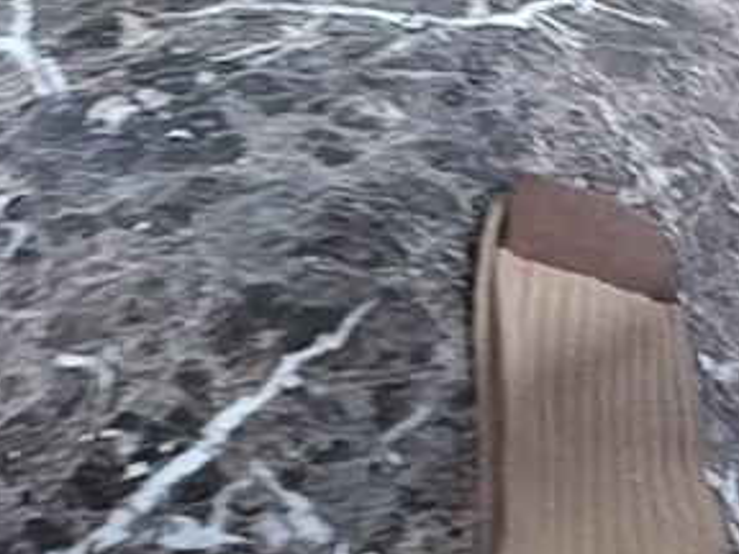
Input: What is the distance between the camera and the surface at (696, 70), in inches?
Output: Around 14.6in
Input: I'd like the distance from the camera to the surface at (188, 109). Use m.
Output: Around 0.271m
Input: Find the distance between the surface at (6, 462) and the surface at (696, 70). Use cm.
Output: Around 32.2cm
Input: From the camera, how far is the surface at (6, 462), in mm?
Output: Around 204mm
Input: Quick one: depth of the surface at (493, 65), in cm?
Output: Around 32.6cm
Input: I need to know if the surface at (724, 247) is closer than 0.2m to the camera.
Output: No
